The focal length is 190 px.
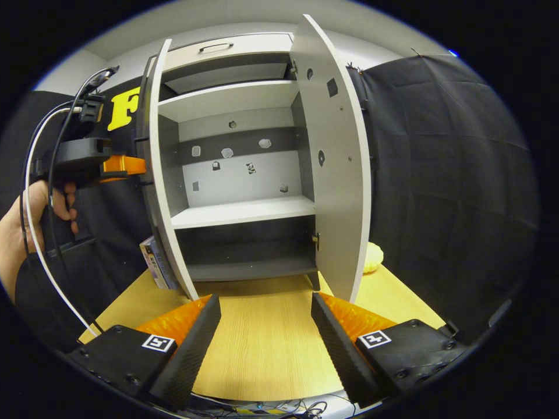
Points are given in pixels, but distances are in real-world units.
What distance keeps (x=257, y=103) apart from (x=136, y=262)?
1.103m

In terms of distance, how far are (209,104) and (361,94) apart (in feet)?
3.261

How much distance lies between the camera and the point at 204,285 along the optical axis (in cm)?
61.2

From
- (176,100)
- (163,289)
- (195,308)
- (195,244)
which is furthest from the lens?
(195,244)

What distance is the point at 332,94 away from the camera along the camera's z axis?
10.03 inches

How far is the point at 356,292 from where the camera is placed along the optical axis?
292 mm

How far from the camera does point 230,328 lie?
404 mm

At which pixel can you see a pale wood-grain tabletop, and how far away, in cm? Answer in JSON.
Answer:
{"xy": [261, 343], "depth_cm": 35.1}

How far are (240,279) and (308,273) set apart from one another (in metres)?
0.225

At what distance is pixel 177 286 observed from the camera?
0.593 metres

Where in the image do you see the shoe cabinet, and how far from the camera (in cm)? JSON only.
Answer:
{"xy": [238, 192], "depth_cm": 71.7}

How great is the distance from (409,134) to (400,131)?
0.204 feet

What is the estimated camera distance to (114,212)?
2.257 ft

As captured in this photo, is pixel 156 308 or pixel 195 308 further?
pixel 156 308

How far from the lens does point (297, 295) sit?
0.547 metres

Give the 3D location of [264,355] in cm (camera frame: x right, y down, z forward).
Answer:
(-2.4, 39.0, 31.1)

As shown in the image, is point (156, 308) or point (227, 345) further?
point (156, 308)

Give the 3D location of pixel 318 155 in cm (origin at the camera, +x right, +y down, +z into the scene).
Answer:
(9.2, -14.3, 41.1)

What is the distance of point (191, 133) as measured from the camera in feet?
2.095
